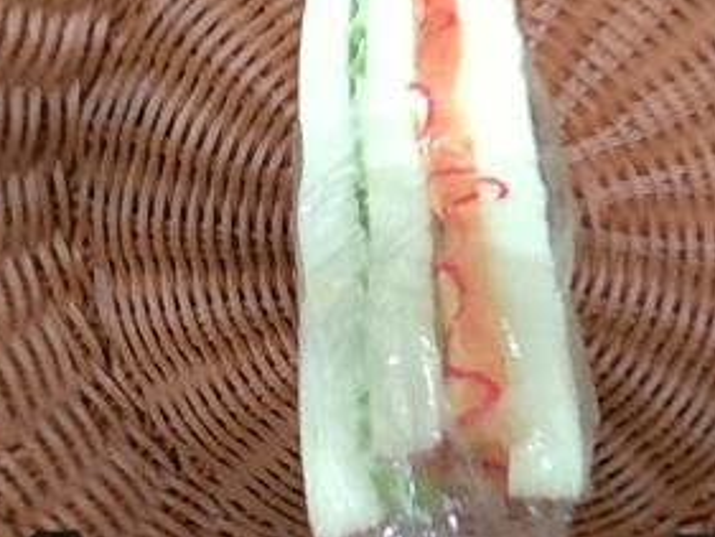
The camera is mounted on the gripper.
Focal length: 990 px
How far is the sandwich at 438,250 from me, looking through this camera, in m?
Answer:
Approximately 0.180 metres.
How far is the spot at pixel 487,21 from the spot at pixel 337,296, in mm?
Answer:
roughly 64 millimetres
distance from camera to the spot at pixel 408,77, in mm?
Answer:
The camera is 196 millimetres from the spot at pixel 408,77.
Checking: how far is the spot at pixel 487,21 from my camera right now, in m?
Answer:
I'd say 0.197 metres.
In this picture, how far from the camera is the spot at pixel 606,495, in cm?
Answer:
Depth: 28.4 centimetres.
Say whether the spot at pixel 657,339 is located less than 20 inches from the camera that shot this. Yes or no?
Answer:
yes
